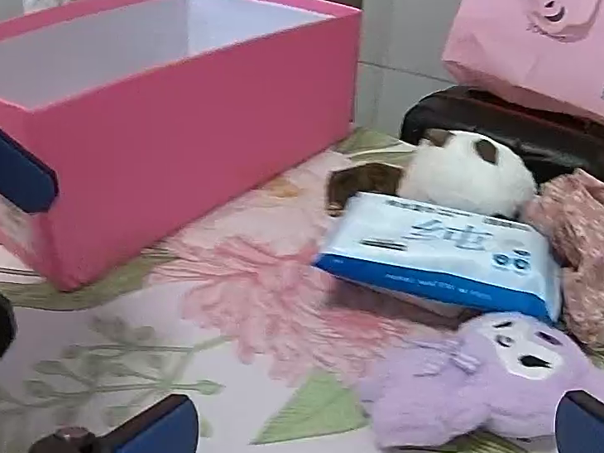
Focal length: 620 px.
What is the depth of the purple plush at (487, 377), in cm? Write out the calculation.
True size ≈ 10.6 cm
Edge pixels: (357, 387), (602, 369)
Size in pixels = √((602 − 357)² + (387 − 369)²) = 246 px
Distance = focal length × true size ÷ size in pixels = 620 × 10.6 ÷ 246 = 26.7 cm
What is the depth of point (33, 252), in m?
0.30
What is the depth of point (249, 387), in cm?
27.1
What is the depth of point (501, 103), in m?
0.99
